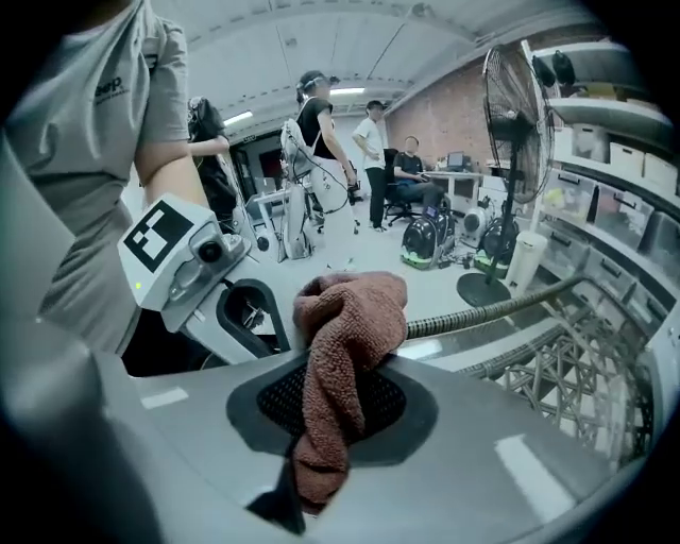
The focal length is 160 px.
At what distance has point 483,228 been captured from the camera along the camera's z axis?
4.177 feet

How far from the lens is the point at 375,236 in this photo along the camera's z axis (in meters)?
2.079

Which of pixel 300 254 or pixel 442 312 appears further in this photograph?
pixel 300 254

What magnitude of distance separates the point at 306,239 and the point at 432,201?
1619 millimetres

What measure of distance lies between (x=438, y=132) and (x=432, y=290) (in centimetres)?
304.6

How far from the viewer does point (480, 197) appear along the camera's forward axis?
1.349 meters

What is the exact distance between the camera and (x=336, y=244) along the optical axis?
1.204 meters

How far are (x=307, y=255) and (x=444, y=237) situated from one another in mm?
1424

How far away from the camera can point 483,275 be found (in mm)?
1062

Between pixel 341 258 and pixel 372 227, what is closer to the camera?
pixel 341 258

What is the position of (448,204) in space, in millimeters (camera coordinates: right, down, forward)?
(1438, -834, 1769)

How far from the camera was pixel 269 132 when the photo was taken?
11.526 ft

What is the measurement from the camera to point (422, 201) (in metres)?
1.873

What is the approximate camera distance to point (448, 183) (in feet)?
5.768

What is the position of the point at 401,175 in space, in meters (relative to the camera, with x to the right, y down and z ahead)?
(0.904, -1.347, 2.054)

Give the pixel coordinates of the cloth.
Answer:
(343, 351)

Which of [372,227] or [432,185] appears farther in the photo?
[372,227]

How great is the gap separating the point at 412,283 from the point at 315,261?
3.294ft
